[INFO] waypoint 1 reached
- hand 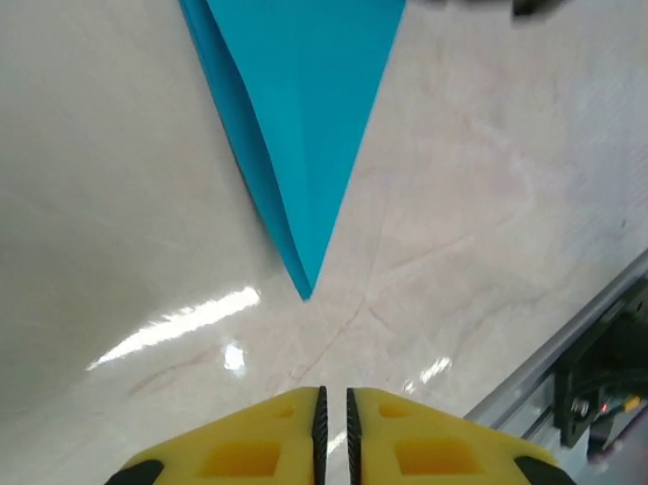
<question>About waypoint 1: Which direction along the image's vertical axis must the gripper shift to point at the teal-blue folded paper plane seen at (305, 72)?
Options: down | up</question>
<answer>up</answer>
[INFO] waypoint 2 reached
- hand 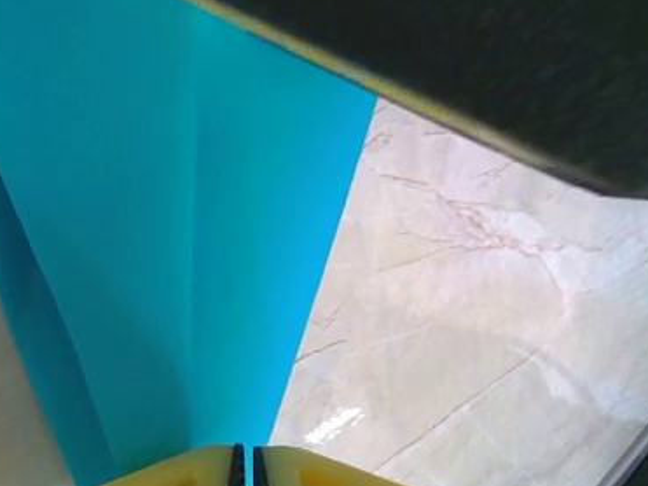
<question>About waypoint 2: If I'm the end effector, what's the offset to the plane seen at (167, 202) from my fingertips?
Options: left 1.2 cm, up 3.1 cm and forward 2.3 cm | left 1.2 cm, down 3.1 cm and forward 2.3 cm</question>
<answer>left 1.2 cm, up 3.1 cm and forward 2.3 cm</answer>
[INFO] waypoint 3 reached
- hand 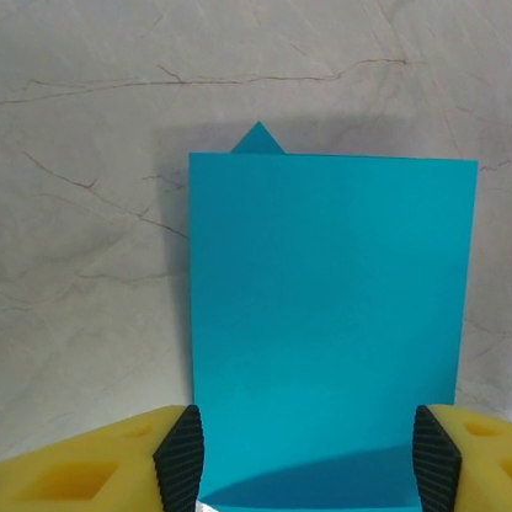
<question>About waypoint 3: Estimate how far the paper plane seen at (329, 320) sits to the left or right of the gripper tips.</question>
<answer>Right 0.7 cm.</answer>
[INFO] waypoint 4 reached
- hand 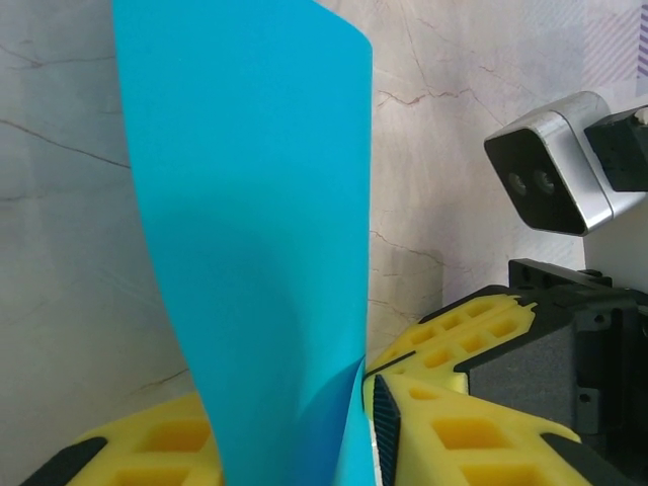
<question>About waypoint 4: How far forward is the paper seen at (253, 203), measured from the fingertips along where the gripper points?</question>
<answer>1.0 cm.</answer>
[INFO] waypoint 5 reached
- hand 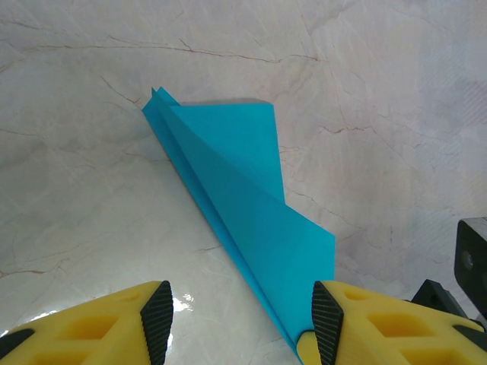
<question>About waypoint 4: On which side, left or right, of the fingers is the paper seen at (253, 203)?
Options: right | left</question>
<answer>left</answer>
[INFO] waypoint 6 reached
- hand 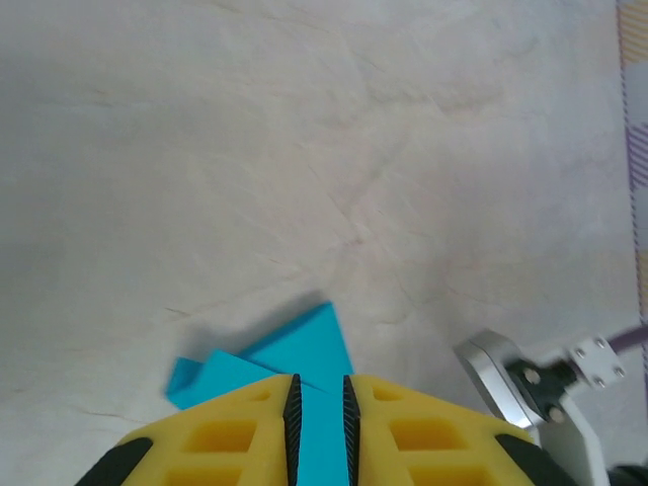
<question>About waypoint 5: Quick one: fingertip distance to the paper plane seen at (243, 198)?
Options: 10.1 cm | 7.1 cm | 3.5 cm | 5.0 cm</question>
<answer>7.1 cm</answer>
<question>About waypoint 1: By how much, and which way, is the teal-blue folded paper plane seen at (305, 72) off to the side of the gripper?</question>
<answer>Left 0.9 cm.</answer>
